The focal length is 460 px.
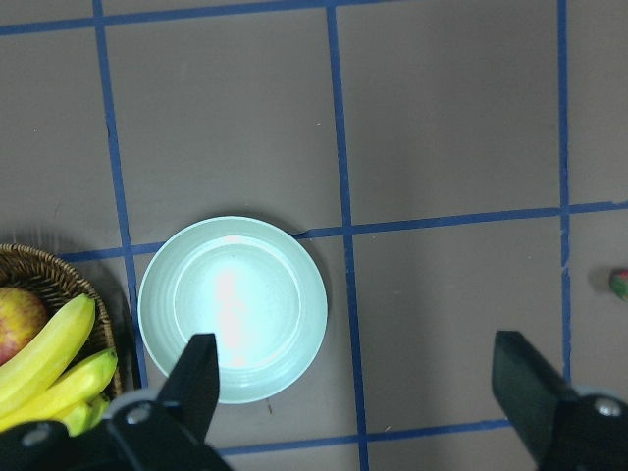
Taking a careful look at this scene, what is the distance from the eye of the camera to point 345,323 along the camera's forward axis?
0.510m

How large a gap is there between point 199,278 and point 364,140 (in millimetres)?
229

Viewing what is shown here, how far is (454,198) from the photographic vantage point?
0.499 meters

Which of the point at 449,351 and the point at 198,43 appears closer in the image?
the point at 198,43

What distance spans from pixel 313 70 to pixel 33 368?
39.6 centimetres

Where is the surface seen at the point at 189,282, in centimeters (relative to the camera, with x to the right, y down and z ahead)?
(-14.1, 5.1, 49.1)

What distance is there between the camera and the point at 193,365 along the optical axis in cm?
12.4

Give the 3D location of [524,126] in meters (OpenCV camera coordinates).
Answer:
(0.218, -0.116, 0.493)

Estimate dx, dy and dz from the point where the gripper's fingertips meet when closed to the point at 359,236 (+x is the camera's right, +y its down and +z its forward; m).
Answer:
(0.030, -0.035, 0.341)

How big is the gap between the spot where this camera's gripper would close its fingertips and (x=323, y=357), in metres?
0.368

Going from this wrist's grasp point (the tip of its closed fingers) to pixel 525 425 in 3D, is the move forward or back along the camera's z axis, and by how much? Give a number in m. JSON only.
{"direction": "back", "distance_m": 0.037}

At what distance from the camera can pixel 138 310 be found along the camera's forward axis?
47.4 centimetres

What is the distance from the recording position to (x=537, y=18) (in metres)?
0.482

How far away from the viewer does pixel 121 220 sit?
0.491 m

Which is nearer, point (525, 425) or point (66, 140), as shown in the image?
point (525, 425)

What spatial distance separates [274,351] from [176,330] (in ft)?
0.355

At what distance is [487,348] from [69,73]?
0.539 m

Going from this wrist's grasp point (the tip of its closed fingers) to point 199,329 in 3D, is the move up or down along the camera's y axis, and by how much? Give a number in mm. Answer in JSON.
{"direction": "down", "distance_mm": 65}

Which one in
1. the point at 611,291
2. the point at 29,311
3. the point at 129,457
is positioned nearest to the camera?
the point at 129,457

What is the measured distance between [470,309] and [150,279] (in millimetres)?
348

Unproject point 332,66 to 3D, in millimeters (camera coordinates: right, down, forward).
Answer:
(11, -176, 481)

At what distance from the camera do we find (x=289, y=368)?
0.498 metres

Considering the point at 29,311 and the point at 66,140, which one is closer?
the point at 29,311

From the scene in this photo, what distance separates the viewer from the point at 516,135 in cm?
49.4

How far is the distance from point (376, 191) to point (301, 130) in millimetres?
103

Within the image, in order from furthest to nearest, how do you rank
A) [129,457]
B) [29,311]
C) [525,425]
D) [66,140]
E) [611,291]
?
[611,291], [66,140], [29,311], [525,425], [129,457]

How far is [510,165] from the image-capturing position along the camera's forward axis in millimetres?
497
